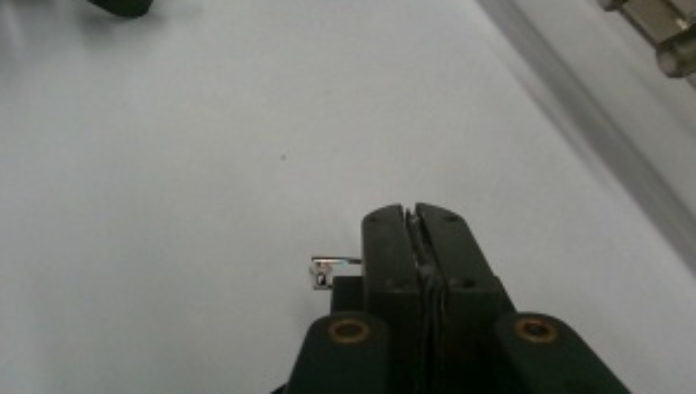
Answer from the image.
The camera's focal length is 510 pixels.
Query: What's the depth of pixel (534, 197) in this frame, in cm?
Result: 15.4 cm
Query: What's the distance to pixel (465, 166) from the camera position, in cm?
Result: 16.1 cm
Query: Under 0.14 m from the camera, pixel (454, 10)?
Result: no
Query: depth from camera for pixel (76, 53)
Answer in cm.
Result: 20.4 cm
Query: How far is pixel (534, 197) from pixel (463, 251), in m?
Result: 0.077 m
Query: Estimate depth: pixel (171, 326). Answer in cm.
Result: 15.0 cm
